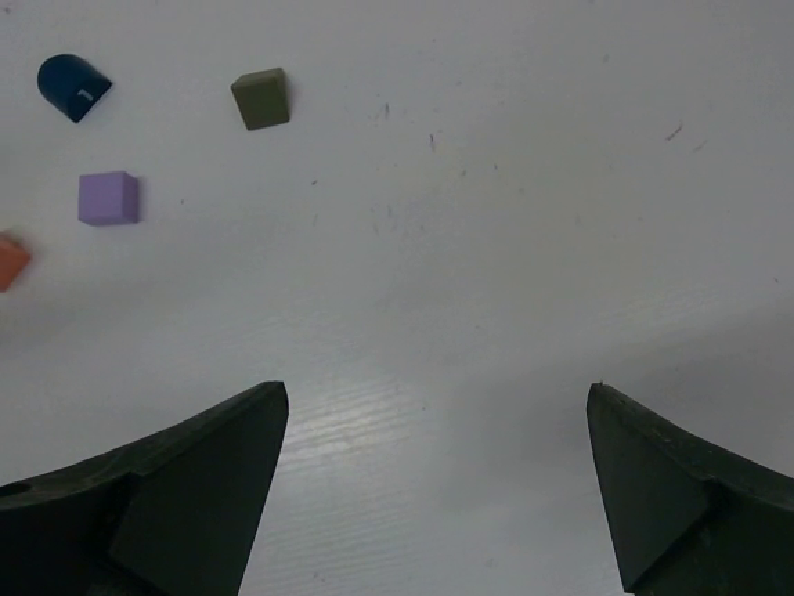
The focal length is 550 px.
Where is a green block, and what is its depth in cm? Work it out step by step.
Pixel: (259, 90)
Endpoints: (236, 105), (286, 93)
Size in pixels = √((286 - 236)² + (105 - 93)²) = 51 px
Real size ≈ 3.3 cm
Distance = focal length × real size / size in pixels = 550 × 3.3 / 51 = 35.6 cm
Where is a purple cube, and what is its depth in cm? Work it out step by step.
Pixel: (108, 194)
Endpoints: (109, 173), (109, 224)
Size in pixels = 224 - 173 = 51 px
Real size ≈ 3.2 cm
Distance = focal length × real size / size in pixels = 550 × 3.2 / 51 = 34.5 cm
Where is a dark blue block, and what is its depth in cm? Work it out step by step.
Pixel: (72, 86)
Endpoints: (53, 103), (88, 62)
Size in pixels = √((88 - 53)² + (103 - 62)²) = 54 px
Real size ≈ 3.5 cm
Distance = focal length × real size / size in pixels = 550 × 3.5 / 54 = 35.6 cm
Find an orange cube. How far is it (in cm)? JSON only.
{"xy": [14, 255], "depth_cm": 33.5}
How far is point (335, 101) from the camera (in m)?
0.347
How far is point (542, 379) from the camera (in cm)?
31.5
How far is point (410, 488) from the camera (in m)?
0.311
